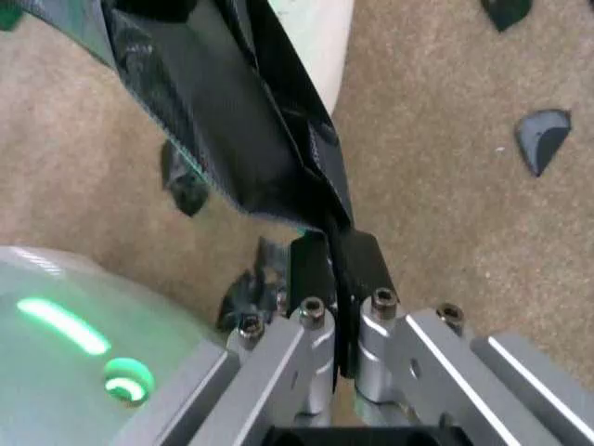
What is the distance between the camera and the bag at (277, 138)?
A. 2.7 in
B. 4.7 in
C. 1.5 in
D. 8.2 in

B

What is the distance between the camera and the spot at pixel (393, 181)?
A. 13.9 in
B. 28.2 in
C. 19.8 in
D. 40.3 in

A

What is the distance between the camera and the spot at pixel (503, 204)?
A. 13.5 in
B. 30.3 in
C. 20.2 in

A

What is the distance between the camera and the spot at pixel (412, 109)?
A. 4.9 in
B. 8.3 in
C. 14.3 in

C

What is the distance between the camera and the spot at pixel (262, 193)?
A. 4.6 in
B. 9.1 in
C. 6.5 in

A

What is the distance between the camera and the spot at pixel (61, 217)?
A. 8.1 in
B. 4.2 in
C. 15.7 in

C

